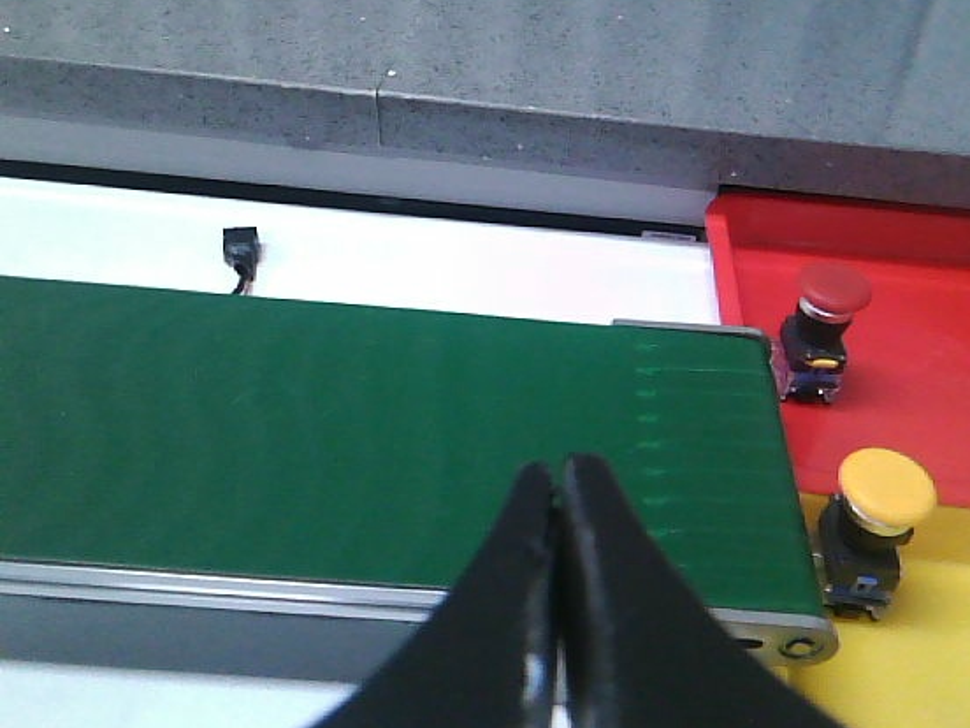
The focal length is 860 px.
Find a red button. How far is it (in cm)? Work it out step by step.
Pixel: (837, 289)
Opposite edges: (800, 288), (870, 288)
Apparent size = 870 - 800 = 70 px
Physical size ≈ 3.6 cm
Depth = focal length × physical size / apparent size = 860 × 3.6 / 70 = 44.2 cm
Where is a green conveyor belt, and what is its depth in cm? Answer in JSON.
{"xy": [194, 433], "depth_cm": 35.4}
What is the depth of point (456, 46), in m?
0.596
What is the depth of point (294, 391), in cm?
37.5
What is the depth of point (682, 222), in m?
0.605
